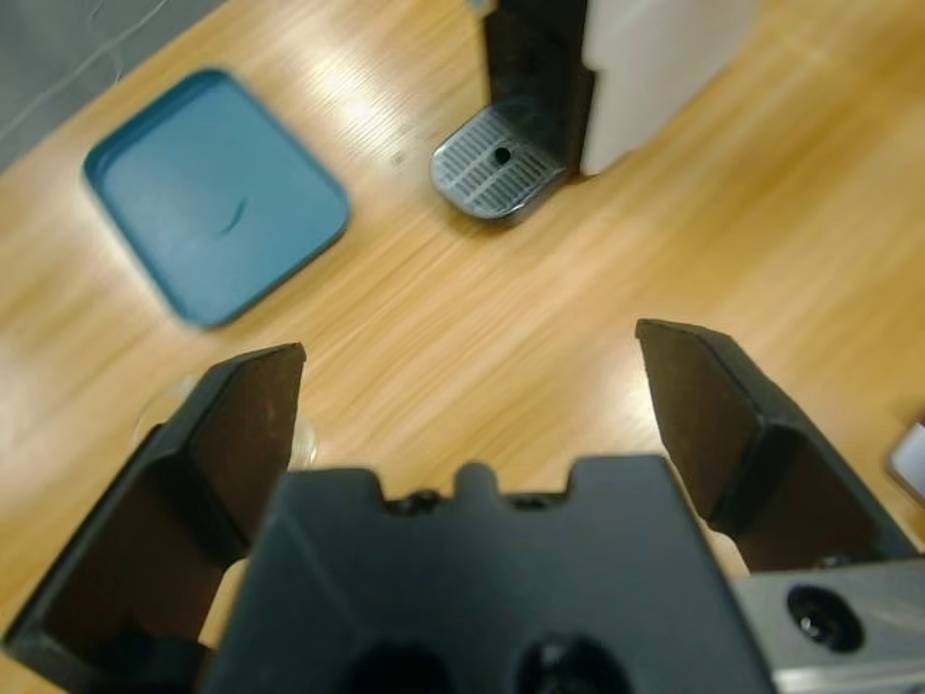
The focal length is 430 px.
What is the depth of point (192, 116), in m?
0.393
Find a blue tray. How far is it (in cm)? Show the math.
Location: (223, 206)
Edge pixels: (136, 253), (291, 136)
Span in pixels = √((291 - 136)² + (253 - 136)²) = 194 px
Actual span ≈ 16.6 cm
Distance from the camera = focal length · actual span / span in pixels = 430 · 16.6 / 194 = 36.8 cm
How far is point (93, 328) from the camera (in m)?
0.350
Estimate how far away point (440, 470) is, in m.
0.297
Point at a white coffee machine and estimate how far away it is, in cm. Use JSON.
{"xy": [588, 75], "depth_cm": 24.8}
